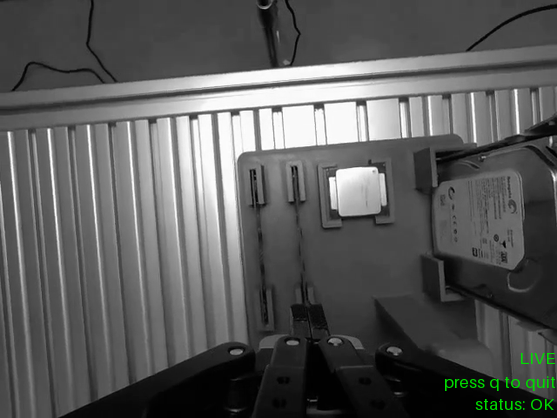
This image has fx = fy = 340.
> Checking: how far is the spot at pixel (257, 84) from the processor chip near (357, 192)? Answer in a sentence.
Between the spot at pixel (257, 84) and the processor chip near (357, 192), the distance is 0.138 m.
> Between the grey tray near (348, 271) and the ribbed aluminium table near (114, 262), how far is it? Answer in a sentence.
Between the ribbed aluminium table near (114, 262) and the grey tray near (348, 271), the distance is 0.223 m.
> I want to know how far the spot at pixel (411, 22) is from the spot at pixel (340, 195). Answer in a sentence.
From the spot at pixel (411, 22) to the spot at pixel (340, 195) it is 1.117 m.
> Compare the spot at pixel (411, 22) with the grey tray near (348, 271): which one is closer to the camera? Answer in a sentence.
Between the spot at pixel (411, 22) and the grey tray near (348, 271), the one closer to the camera is the grey tray near (348, 271).
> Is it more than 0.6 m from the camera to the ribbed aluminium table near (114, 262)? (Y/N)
N.
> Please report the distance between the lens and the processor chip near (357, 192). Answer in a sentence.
The camera is separated from the processor chip near (357, 192) by 0.299 m.
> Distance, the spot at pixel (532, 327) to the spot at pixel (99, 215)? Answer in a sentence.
Taking depth into account, the spot at pixel (532, 327) and the spot at pixel (99, 215) are 0.350 m apart.
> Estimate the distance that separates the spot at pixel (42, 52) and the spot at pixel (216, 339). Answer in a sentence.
The spot at pixel (42, 52) and the spot at pixel (216, 339) sit about 1.375 m from each other.
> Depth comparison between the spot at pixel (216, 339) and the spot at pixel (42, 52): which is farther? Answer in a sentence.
Of the spot at pixel (216, 339) and the spot at pixel (42, 52), the more remote from the camera is the spot at pixel (42, 52).
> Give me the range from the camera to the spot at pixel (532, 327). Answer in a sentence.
Measured from the camera, the spot at pixel (532, 327) is 0.186 m away.
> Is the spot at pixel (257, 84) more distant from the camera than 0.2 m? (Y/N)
Y.
